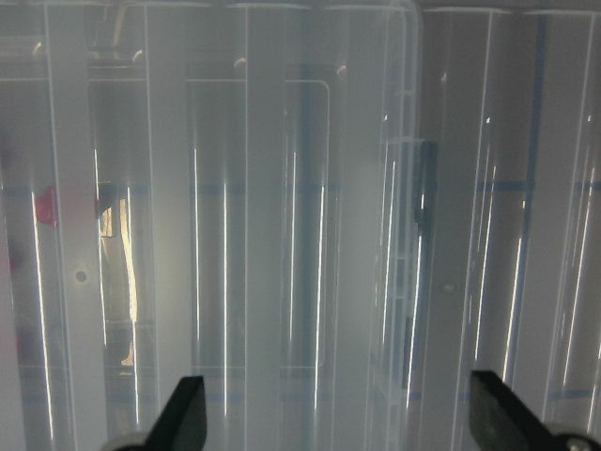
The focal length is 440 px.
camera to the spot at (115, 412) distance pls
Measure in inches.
19.4 in.
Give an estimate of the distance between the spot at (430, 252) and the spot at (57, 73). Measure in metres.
0.423 m.
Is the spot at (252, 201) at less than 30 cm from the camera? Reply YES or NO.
NO.
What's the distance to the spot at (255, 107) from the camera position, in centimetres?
44.2 cm.
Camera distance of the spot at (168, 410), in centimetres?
12.2 cm.
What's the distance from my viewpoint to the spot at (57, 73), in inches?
16.9 in.
